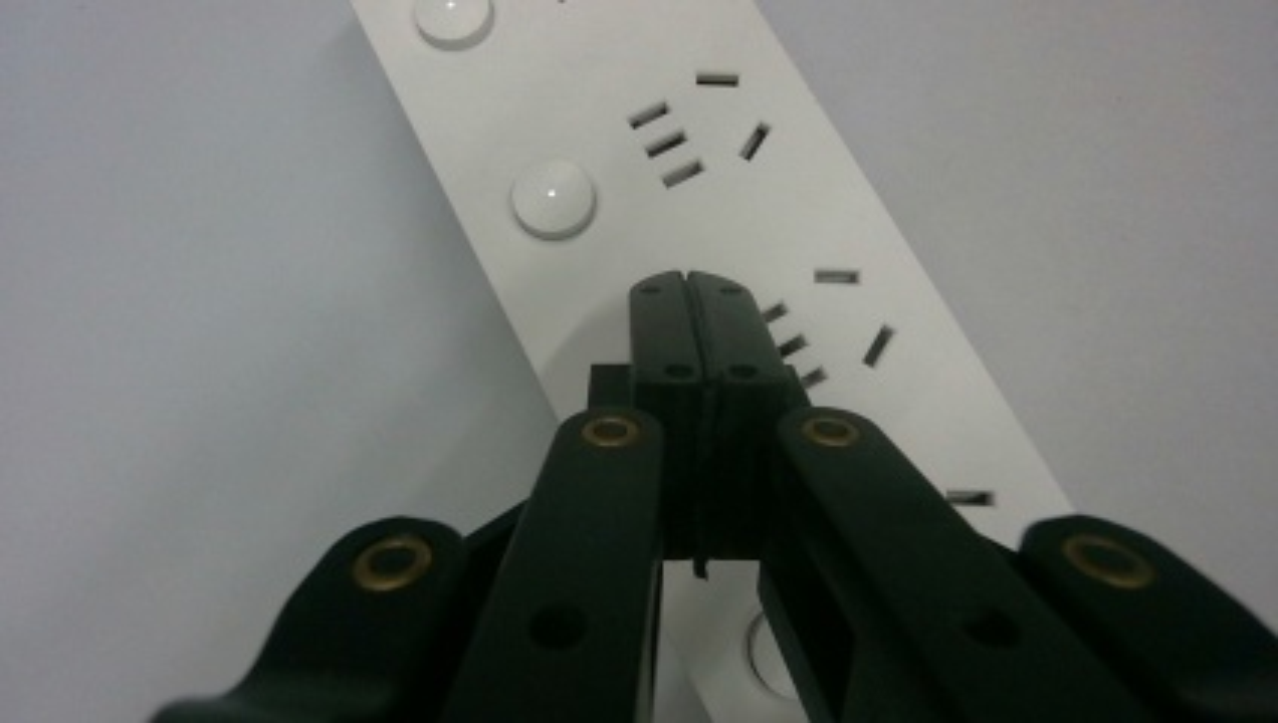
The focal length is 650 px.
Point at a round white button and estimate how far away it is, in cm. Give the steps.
Position in the image: (550, 203)
Edge pixels: (510, 198), (595, 198)
Apparent size = 595 − 510 = 85 px
Actual size ≈ 1.5 cm
Depth = focal length × actual size ÷ apparent size = 650 × 1.5 ÷ 85 = 11.5 cm
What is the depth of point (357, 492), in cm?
13.4
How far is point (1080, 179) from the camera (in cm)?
14.6
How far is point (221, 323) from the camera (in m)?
0.14
